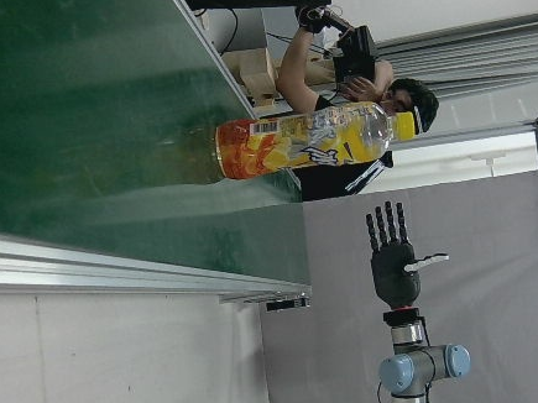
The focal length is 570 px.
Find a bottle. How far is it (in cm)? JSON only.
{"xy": [346, 132], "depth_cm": 62.2}
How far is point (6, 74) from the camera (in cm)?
24.9
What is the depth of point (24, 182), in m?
0.253
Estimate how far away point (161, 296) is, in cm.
95.8
